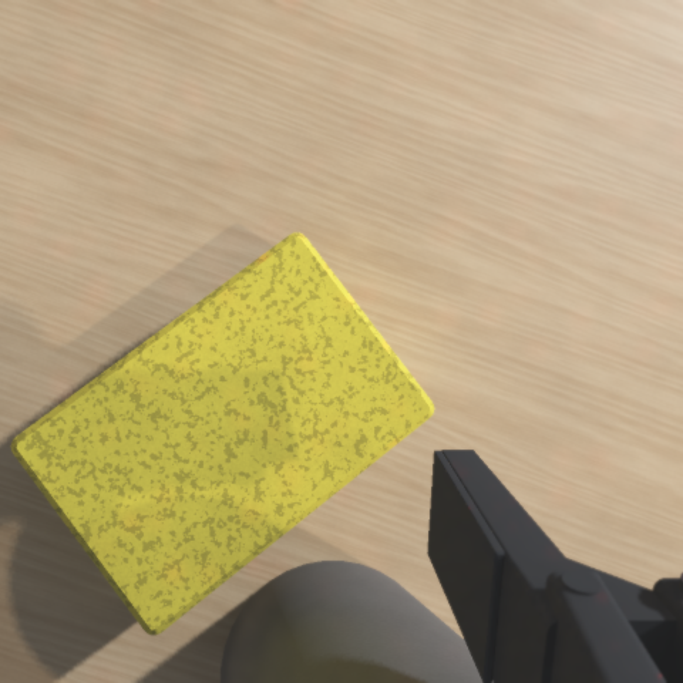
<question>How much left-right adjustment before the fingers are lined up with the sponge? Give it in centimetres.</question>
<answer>Right: 0.1 cm</answer>
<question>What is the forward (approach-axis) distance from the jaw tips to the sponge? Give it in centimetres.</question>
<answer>Roughly 5.0 cm</answer>
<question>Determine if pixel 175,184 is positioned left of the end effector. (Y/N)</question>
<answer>Y</answer>
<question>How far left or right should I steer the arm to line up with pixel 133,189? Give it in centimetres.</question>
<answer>Left: 3.0 cm</answer>
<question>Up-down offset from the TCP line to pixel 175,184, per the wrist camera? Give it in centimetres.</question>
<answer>Up: 5.7 cm</answer>
